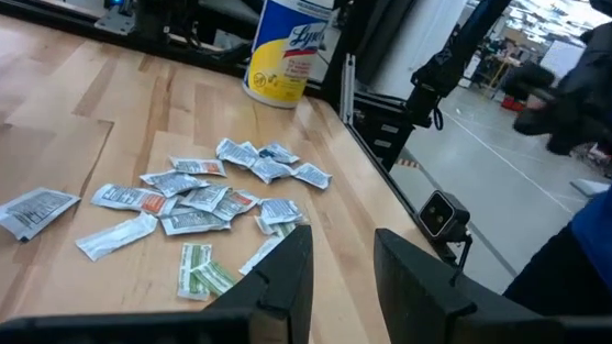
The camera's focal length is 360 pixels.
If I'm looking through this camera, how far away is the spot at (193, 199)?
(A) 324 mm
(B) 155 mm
A

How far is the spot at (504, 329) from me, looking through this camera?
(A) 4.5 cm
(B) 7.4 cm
A

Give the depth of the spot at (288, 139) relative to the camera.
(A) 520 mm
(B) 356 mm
A

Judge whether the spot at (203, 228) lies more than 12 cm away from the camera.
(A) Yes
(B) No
A

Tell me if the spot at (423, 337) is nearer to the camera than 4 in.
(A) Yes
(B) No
A

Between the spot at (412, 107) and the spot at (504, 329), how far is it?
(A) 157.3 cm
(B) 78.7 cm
B

